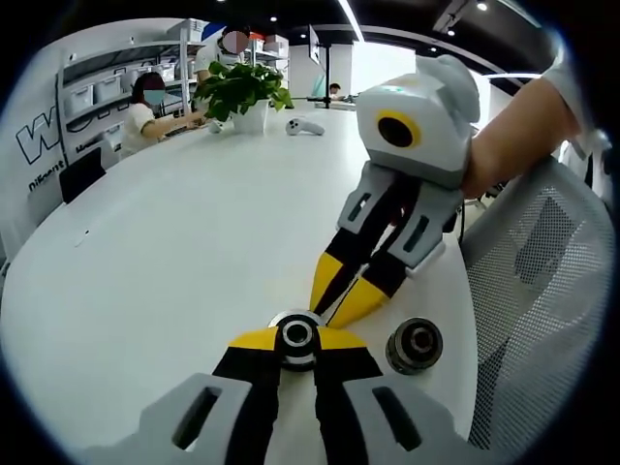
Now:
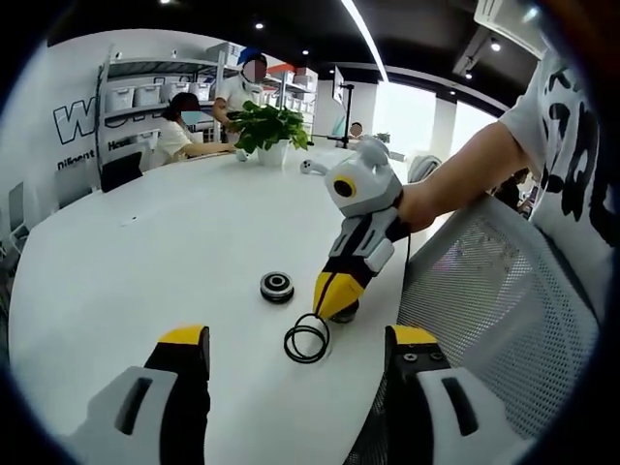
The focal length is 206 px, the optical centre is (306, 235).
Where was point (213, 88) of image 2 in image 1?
[178, 67]
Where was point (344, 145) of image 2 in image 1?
[326, 106]
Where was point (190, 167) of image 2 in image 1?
[155, 150]
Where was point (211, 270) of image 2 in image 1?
[182, 309]
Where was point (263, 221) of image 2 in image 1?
[251, 204]
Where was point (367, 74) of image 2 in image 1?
[341, 35]
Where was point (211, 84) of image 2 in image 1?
[175, 63]
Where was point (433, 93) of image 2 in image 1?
[412, 50]
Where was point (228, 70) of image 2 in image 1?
[192, 46]
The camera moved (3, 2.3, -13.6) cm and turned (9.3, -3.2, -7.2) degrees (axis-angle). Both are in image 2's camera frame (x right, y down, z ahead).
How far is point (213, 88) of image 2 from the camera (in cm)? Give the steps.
In image 1: (178, 67)
Lens distortion: too large to triangulate
Depth: about 185.3 cm
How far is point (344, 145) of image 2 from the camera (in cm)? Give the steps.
In image 1: (326, 106)
Lens distortion: too large to triangulate
Depth: about 207.6 cm
